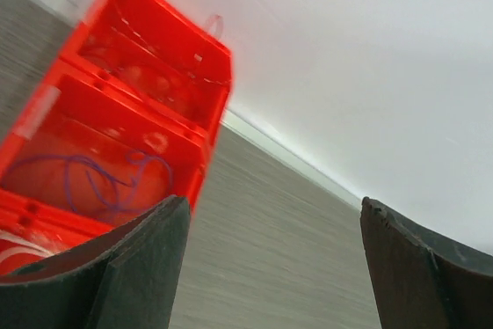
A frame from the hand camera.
Prompt: longest dimension the red crate at pixel (134, 42)
Report lengths in millimeters. No need to be exact.
Response: 175 millimetres

Prompt: Please report the distance between the lens and the red crate at pixel (134, 42). Report lengths in millimeters. No need to be exact.
Response: 398 millimetres

